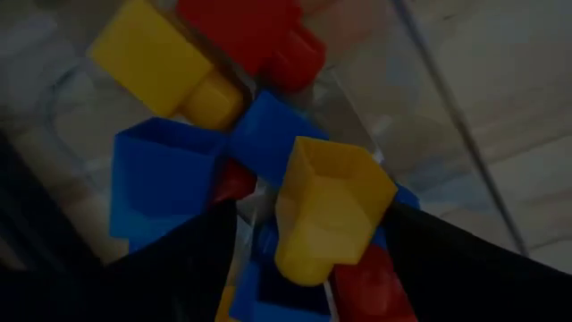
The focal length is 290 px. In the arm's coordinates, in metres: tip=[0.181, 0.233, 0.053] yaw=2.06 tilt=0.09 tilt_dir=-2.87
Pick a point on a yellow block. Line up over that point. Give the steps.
Yellow block: pixel (338, 190)
Going straight down, the gripper lands at: (315, 214)
Gap right in the image ~ 0.005 m
Gap up in the image ~ 0.014 m
Image right, in the arm's axes = (cos(yaw), sin(yaw)) = (cos(2.06), sin(2.06)) = (-0.470, 0.883)
Image up, in the arm's axes = (-sin(yaw), cos(yaw)) = (-0.883, -0.470)
Move = gap right * image right + gap up * image up = 0.005 * (-0.470, 0.883) + 0.014 * (-0.883, -0.470) = (-0.015, -0.002) m
Target = tip + move = (0.181, 0.233) + (-0.015, -0.002) = (0.166, 0.231) m
Length of the move = sqrt((-0.015)**2 + (-0.002)**2) = 0.015 m
Lined up before moving (within 0.02 m)? 0.015 < 0.02, so yes
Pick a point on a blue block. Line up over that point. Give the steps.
Blue block: pixel (271, 125)
Going straight down, the gripper lands at: (315, 214)
Gap right in the image ~ -0.017 m
Gap up in the image ~ 0.032 m
Image right, in the arm's axes = (cos(yaw), sin(yaw)) = (cos(2.06), sin(2.06)) = (-0.470, 0.883)
Image up, in the arm's axes = (-sin(yaw), cos(yaw)) = (-0.883, -0.470)
Move = gap right * image right + gap up * image up = -0.017 * (-0.470, 0.883) + 0.032 * (-0.883, -0.470) = (-0.020, -0.030) m
Target = tip + move = (0.181, 0.233) + (-0.020, -0.030) = (0.161, 0.203) m
Length of the move = sqrt((-0.020)**2 + (-0.030)**2) = 0.036 m
Lined up before moving (within 0.02 m)? 0.036 >= 0.02, so no
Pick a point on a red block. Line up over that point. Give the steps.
Red block: pixel (255, 29)
Going straight down, the gripper lands at: (315, 214)
Gap right in the image ~ -0.022 m
Gap up in the image ~ 0.067 m
Image right, in the arm's axes = (cos(yaw), sin(yaw)) = (cos(2.06), sin(2.06)) = (-0.470, 0.883)
Image up, in the arm's axes = (-sin(yaw), cos(yaw)) = (-0.883, -0.470)
Move = gap right * image right + gap up * image up = -0.022 * (-0.470, 0.883) + 0.067 * (-0.883, -0.470) = (-0.049, -0.051) m
Target = tip + move = (0.181, 0.233) + (-0.049, -0.051) = (0.132, 0.182) m
Length of the move = sqrt((-0.049)**2 + (-0.051)**2) = 0.071 m
Lined up before moving (within 0.02 m)? 0.071 >= 0.02, so no
